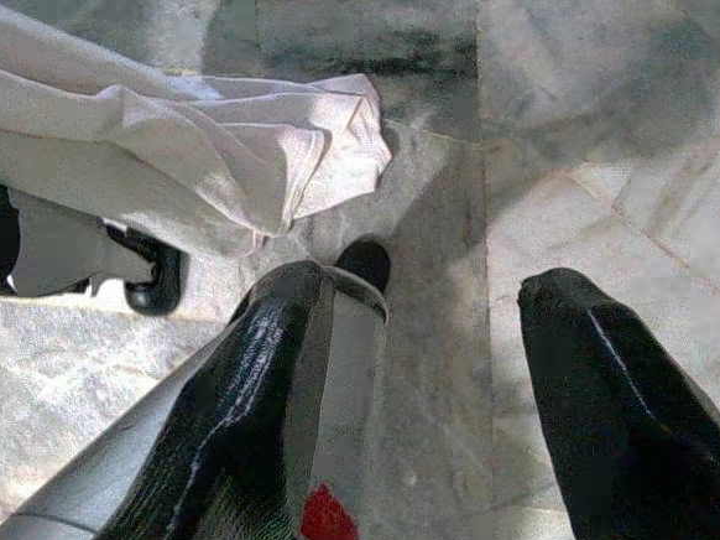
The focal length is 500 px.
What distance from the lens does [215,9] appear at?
2.039 feet

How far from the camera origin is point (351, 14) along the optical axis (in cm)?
61.4

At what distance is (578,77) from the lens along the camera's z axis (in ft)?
2.007

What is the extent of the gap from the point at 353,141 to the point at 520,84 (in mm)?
219

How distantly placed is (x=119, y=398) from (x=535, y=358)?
2.296ft

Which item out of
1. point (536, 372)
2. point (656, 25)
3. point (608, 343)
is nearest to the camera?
point (608, 343)

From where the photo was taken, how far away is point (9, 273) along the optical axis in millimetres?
306

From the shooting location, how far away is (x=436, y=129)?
0.620 meters

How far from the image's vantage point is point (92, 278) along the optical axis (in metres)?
0.413

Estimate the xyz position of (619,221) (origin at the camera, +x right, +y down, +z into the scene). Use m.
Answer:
(0.326, -0.061, 0.623)

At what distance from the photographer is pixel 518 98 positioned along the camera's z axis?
616 millimetres

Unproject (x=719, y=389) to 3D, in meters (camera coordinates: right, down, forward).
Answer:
(0.464, 0.154, 0.633)

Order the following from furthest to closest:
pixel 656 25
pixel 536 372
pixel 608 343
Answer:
pixel 656 25
pixel 536 372
pixel 608 343

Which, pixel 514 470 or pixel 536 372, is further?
pixel 514 470

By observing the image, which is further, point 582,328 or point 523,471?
point 523,471

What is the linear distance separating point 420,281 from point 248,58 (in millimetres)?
347

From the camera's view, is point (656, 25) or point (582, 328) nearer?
point (582, 328)

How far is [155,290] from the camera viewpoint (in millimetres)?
625

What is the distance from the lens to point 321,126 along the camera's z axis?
0.598 m

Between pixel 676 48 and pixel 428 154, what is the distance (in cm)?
32.9

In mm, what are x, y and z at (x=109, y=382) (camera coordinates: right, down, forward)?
(-334, 150, 678)

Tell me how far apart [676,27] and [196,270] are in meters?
0.668

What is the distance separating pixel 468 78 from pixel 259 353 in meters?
0.620
